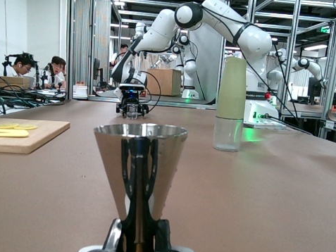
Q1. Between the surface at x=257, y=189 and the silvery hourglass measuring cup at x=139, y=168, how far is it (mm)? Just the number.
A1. 376

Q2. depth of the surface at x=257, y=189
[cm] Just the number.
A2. 44.3

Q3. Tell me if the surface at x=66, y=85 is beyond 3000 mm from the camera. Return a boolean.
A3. false

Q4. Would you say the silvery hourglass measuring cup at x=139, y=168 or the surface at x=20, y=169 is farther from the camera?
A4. surface at x=20, y=169

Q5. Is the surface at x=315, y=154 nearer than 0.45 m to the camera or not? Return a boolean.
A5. false

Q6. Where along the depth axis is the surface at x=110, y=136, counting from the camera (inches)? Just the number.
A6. 4.4

